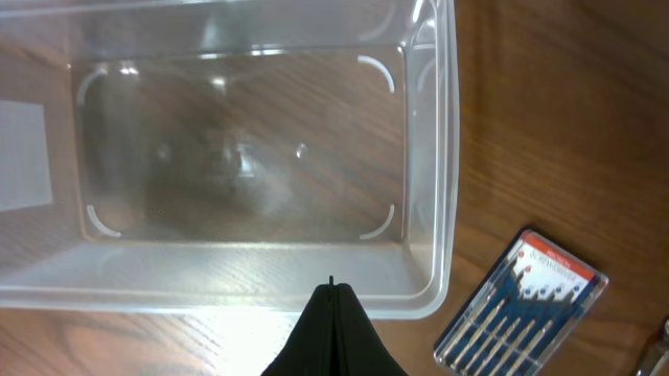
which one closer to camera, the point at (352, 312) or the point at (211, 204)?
The point at (352, 312) is closer to the camera.
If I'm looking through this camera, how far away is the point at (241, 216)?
11.5 inches.
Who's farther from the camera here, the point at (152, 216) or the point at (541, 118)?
The point at (152, 216), I'd say.
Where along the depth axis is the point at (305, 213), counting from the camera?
Looks like 11.3 inches.
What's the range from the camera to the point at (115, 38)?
I'd estimate 11.4 inches.
